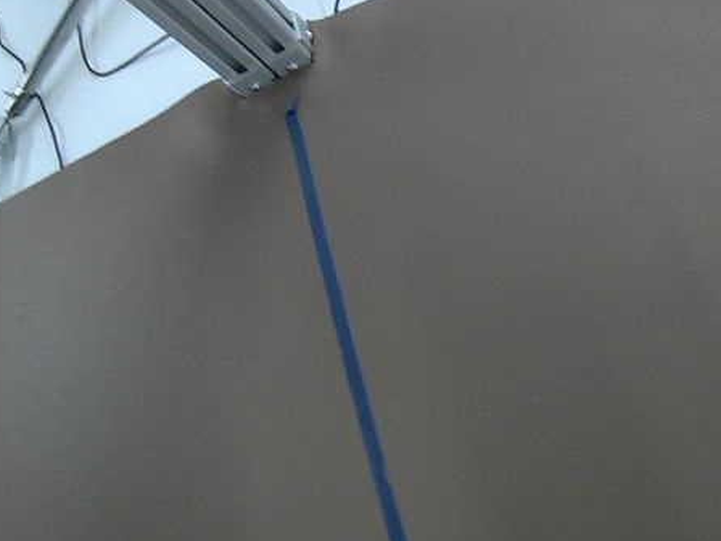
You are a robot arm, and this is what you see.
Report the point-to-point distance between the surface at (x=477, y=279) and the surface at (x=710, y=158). Approx. 14 cm
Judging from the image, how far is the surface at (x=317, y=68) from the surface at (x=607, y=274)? Approx. 25 cm
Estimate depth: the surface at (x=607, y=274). Approx. 41 cm
